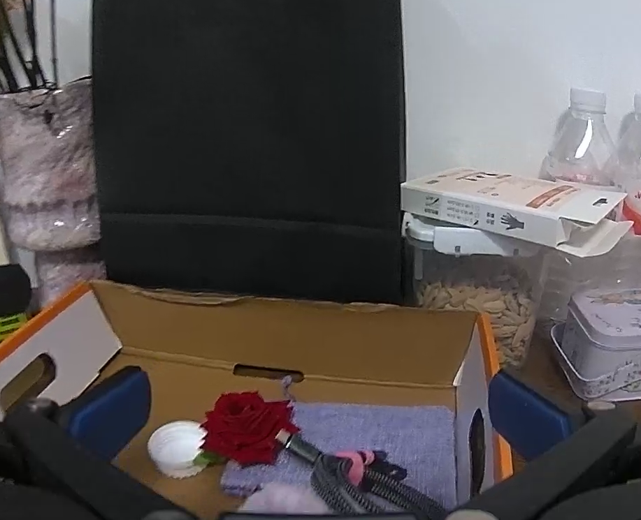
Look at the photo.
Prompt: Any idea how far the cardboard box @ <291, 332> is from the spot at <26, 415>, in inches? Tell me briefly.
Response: roughly 12.5 inches

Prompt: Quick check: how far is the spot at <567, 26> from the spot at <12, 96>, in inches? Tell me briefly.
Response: Around 18.9 inches.

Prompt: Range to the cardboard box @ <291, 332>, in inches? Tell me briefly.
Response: Looks like 15.5 inches.

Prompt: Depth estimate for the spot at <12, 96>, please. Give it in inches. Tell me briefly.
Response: Looks like 14.6 inches.

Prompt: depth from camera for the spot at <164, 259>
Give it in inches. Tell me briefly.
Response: About 16.3 inches.

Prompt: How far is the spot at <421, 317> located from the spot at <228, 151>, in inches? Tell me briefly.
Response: 7.3 inches

